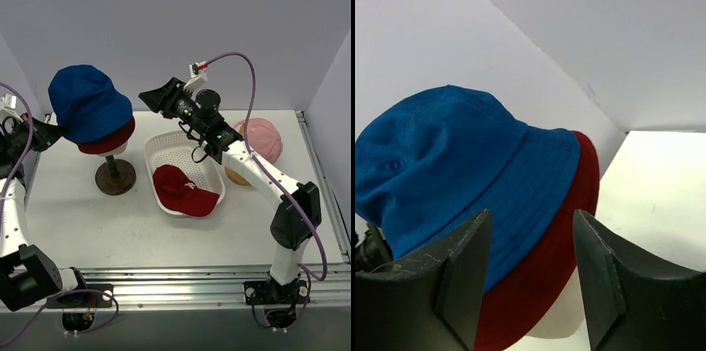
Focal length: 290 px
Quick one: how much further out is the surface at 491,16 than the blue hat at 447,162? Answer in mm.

395 mm

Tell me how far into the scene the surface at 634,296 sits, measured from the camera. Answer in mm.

61 mm

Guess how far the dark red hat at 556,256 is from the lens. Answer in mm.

210 mm

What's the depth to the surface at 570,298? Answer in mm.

257 mm

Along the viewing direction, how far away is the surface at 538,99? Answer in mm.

684 mm

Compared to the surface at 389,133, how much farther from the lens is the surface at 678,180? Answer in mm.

337 mm

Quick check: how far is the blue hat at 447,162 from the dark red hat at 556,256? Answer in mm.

105 mm

